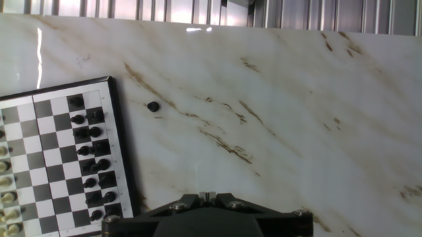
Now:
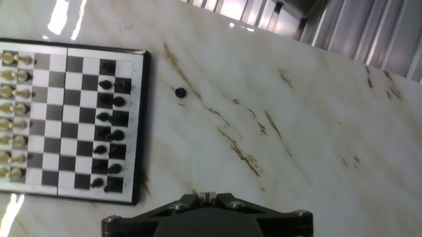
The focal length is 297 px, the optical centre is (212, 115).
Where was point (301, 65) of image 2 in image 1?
[260, 48]
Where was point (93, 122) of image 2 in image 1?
[76, 159]
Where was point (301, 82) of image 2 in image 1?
[265, 64]
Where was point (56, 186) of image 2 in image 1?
[57, 230]
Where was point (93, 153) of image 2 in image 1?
[85, 188]
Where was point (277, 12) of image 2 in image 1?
[225, 5]
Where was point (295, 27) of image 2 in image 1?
[245, 15]
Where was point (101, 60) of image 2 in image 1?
[67, 97]
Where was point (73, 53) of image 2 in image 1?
[39, 99]
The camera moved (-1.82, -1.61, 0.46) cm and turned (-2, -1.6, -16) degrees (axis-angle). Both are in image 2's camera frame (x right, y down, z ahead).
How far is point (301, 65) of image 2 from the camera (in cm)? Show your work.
Same point in image 1: (260, 48)
Lens distortion: small
Without the rotation = (260, 48) rotated by (2, 1.6, 16) degrees = (287, 54)
Disparity in x = 287 - 301 = -14 px
Pixels from centre = 287 - 212 = 75 px
Depth = (focal length × move right - pixels from centre × move ahead) / disparity = (297 × (-1.82) - 75 × 0.46) / (-14) = (-540.54 - 34.5) / (-14) = -575.04 / (-14) = 41.1 cm
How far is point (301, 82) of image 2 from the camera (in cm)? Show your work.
Same point in image 1: (265, 64)
Lens distortion: small
Without the rotation = (265, 64) rotated by (2, 1.6, 16) degrees = (287, 71)
Disparity in x = 287 - 301 = -14 px
Pixels from centre = 287 - 212 = 75 px
Depth = (focal length × move right - pixels from centre × move ahead) / disparity = (297 × (-1.82) - 75 × 0.46) / (-14) = (-540.54 - 34.5) / (-14) = -575.04 / (-14) = 41.1 cm
